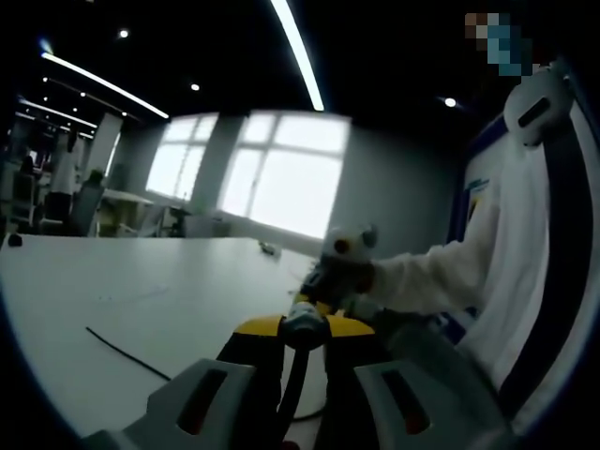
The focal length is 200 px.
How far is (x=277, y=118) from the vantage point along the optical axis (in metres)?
2.682

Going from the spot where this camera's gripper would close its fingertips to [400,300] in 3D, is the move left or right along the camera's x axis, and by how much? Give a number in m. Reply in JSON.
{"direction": "right", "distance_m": 0.185}

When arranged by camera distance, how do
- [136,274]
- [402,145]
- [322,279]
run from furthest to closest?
[402,145]
[136,274]
[322,279]

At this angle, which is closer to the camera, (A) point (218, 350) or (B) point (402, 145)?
(A) point (218, 350)

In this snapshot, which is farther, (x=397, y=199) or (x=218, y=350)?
(x=397, y=199)

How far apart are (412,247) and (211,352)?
242.9cm

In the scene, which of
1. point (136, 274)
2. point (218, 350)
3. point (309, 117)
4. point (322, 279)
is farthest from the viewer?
point (309, 117)

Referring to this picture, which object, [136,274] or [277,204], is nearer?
[136,274]

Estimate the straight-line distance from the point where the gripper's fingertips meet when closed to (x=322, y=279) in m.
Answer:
0.188

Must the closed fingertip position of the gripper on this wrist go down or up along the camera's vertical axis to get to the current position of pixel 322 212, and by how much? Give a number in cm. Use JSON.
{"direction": "up", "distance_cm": 23.6}

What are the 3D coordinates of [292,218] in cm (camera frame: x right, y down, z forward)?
(-14.2, -9.7, 261.0)

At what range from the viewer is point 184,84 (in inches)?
90.59

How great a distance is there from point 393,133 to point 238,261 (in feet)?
7.966

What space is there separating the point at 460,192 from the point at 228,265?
8.496 ft

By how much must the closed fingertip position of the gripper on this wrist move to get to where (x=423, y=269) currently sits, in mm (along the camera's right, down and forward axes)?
(227, 24, 208)

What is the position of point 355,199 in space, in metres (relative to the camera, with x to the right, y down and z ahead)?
(0.656, -0.336, 2.388)

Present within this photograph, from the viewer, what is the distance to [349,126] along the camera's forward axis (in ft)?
7.934

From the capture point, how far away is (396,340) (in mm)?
285

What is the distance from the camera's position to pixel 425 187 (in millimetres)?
2161

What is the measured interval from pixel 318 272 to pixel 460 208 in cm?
237.9

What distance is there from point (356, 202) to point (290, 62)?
1.995 metres

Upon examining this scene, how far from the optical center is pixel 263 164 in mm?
2713

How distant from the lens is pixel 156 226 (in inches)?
71.12

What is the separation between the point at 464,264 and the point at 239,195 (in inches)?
112.29

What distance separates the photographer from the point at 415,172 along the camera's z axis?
2194 mm

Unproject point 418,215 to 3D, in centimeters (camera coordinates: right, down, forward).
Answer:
(144.7, -13.9, 218.2)

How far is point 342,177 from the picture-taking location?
2432 millimetres
